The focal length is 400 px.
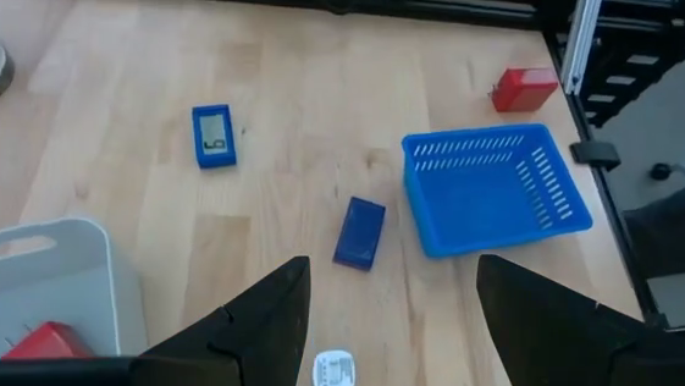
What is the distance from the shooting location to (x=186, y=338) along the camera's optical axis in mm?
64

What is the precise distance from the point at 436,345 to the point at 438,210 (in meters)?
0.126

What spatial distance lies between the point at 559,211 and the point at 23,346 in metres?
0.440

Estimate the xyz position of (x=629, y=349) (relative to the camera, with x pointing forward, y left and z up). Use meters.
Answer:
(0.056, -0.042, -0.023)

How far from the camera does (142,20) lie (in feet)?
1.499

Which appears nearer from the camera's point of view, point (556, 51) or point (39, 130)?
point (39, 130)

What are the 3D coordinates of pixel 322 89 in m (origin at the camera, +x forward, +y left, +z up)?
(0.443, 0.021, 0.115)

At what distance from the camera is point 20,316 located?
0.303 meters

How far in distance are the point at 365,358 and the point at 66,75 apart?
1.327ft

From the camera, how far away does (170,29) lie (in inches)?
17.94

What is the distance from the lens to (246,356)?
0.202 feet

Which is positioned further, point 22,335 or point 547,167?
point 547,167

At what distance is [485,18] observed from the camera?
0.522m

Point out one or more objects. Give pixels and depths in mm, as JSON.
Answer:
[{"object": "pale bin", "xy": [36, 281], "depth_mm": 310}, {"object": "blue tray", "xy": [493, 193], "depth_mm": 404}, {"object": "dark blue block", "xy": [359, 232], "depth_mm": 352}]

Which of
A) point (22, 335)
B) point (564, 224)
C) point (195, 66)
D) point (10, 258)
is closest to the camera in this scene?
point (10, 258)

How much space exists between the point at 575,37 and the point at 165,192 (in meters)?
0.504

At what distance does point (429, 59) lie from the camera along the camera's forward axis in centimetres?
48.7

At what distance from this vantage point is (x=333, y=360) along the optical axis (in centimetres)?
28.4
